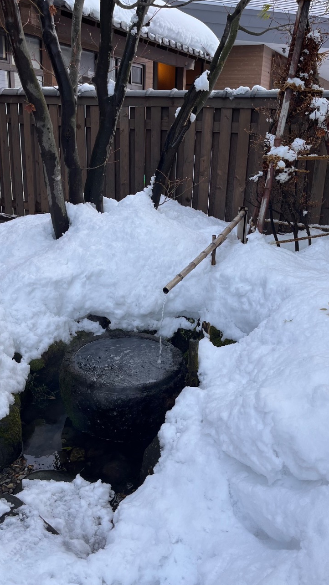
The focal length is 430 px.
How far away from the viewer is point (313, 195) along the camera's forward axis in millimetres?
5395

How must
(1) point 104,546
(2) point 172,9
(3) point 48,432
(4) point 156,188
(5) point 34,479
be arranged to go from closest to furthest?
(1) point 104,546, (5) point 34,479, (3) point 48,432, (4) point 156,188, (2) point 172,9

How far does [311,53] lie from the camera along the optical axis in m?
4.64

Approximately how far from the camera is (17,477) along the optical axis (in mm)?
3474

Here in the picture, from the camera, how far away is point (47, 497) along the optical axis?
315cm

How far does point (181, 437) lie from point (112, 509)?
2.63 feet

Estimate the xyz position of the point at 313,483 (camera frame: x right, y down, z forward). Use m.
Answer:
(0.79, 1.01, 2.29)

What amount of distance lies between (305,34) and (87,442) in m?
4.78

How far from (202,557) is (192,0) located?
497 centimetres

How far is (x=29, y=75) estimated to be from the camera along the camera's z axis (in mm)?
4484

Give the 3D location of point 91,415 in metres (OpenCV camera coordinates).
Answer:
(-0.61, 1.03, 3.59)

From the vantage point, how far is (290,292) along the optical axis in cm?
371

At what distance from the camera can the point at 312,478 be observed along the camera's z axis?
2273mm

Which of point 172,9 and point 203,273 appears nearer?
point 203,273

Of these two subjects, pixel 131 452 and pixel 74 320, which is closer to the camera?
pixel 131 452

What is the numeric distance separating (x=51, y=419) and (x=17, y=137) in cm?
538

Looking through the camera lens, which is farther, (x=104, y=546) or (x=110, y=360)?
(x=110, y=360)

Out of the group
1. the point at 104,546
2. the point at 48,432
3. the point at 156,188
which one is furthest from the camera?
the point at 156,188

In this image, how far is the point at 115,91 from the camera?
5337 millimetres

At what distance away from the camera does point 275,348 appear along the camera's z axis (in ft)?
10.5

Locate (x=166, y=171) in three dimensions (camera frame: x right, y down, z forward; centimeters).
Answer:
(2, -165, 578)

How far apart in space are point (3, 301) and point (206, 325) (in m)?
2.07

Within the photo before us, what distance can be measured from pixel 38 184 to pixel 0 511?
19.2ft
